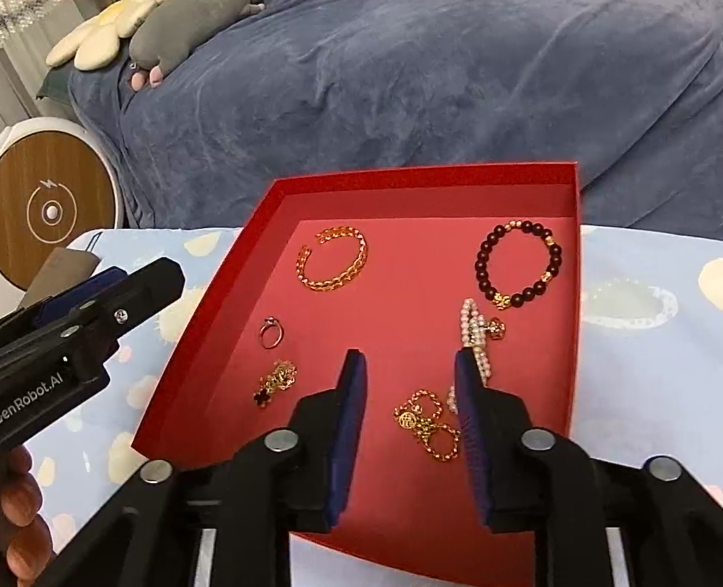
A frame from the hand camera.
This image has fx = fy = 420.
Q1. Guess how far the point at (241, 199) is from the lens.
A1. 97.8cm

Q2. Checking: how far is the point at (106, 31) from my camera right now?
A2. 90.5cm

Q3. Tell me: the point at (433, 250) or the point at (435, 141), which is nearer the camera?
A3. the point at (433, 250)

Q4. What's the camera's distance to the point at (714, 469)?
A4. 14.5cm

